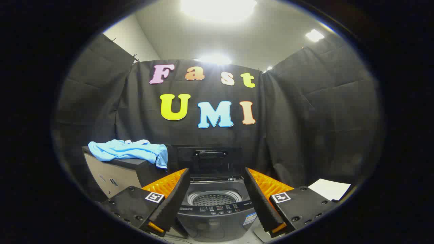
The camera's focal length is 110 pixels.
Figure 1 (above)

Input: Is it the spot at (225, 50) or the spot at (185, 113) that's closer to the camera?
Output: The spot at (185, 113)
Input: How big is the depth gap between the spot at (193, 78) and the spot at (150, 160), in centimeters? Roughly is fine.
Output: Approximately 87 cm
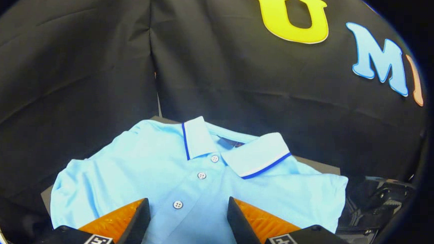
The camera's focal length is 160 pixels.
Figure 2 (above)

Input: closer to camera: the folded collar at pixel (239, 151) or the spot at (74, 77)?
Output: The folded collar at pixel (239, 151)
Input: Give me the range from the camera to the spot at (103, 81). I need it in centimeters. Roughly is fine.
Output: Approximately 53 cm
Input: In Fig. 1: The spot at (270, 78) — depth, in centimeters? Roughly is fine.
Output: Approximately 122 cm
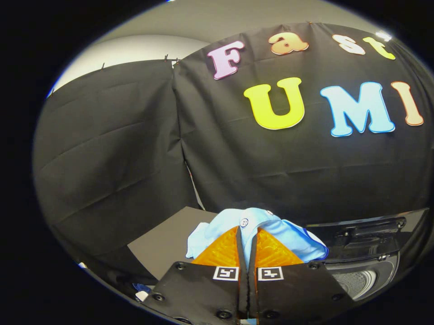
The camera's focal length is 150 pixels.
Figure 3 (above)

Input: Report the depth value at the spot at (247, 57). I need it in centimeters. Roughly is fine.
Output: Approximately 70 cm
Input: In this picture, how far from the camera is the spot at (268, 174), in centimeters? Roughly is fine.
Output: Approximately 82 cm
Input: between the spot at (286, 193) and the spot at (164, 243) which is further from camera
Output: The spot at (286, 193)
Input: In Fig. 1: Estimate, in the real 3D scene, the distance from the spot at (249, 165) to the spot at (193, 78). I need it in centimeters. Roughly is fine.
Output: Approximately 134 cm
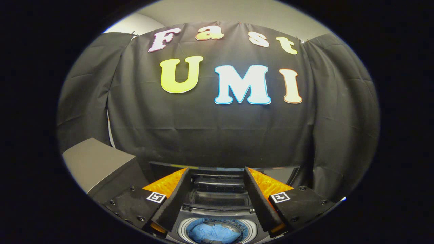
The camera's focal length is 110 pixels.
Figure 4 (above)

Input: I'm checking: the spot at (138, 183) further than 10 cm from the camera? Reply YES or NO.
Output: YES
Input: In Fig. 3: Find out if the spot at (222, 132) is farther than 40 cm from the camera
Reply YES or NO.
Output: YES
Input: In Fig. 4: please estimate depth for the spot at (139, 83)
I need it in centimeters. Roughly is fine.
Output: Approximately 62 cm
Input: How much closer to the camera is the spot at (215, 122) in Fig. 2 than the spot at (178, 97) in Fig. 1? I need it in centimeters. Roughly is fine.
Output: 28 cm
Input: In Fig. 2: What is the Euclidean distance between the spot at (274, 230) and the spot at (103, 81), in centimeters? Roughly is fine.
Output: Approximately 72 cm
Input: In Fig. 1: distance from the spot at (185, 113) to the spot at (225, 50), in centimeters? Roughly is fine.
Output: Approximately 192 cm
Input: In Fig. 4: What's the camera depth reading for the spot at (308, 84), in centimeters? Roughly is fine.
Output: Approximately 61 cm
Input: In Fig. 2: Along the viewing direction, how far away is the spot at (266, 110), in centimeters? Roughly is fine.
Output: Approximately 73 cm
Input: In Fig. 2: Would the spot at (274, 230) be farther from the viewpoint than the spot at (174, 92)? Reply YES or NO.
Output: NO
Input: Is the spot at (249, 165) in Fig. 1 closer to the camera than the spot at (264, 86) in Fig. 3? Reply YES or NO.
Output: NO
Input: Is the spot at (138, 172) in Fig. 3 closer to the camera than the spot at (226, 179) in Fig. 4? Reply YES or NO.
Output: NO
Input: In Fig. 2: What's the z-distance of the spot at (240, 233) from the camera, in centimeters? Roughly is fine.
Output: Approximately 10 cm
